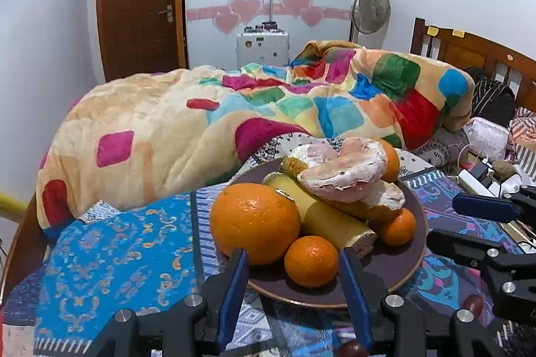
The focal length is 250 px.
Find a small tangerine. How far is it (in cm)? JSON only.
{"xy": [311, 261], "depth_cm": 15.1}
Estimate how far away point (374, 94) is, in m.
0.623
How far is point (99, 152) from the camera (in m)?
0.386
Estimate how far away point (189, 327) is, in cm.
6.2
